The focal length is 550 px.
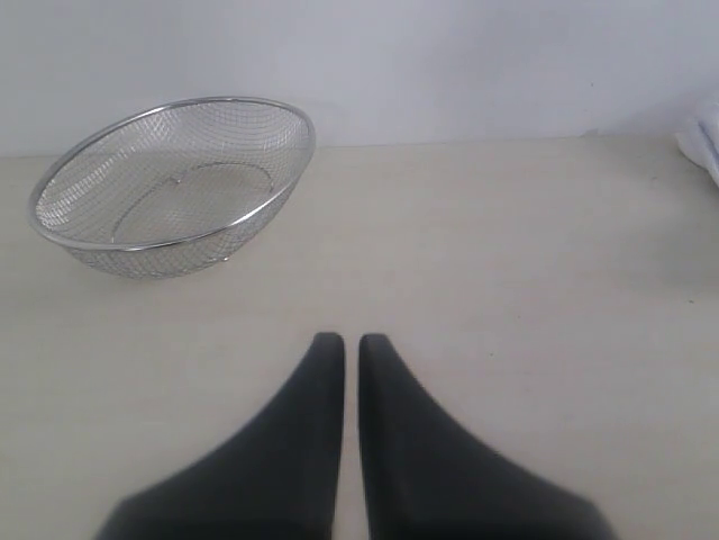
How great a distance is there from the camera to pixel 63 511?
0.291 metres

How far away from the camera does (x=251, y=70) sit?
609 mm

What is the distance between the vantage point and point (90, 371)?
373mm

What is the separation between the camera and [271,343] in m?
0.393

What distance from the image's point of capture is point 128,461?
315 mm

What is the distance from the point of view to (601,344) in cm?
39.1

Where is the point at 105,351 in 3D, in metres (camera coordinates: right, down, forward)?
(-0.176, 0.074, 0.389)

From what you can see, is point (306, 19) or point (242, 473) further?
point (306, 19)

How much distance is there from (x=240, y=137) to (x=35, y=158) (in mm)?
249

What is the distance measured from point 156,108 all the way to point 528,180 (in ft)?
1.365

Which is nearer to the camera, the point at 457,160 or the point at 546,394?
the point at 546,394

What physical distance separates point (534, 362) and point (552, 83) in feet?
1.280

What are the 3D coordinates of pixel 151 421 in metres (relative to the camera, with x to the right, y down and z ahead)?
(-0.125, 0.107, 0.339)

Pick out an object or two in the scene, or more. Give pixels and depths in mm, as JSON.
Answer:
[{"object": "basket", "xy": [170, 186], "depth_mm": 584}, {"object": "white T-shirt", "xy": [707, 140], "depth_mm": 612}]

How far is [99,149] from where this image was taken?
57.8 centimetres

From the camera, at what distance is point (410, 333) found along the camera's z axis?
0.401m

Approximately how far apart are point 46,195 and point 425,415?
48.4 cm

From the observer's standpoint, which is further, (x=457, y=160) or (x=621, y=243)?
(x=457, y=160)
